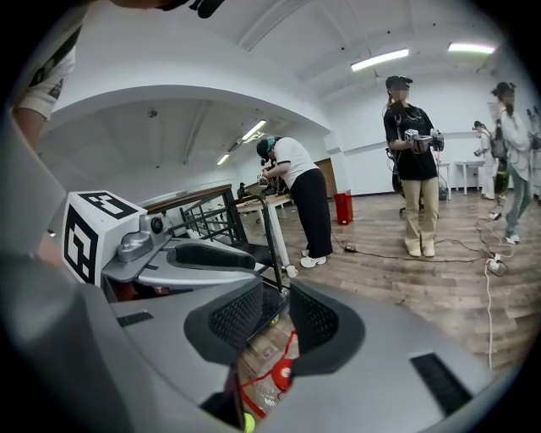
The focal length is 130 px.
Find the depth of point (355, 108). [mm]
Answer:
2551 millimetres
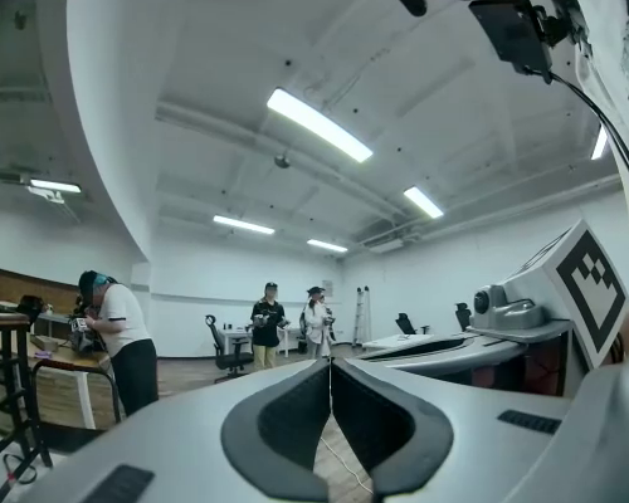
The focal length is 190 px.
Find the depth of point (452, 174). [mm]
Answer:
3142 millimetres
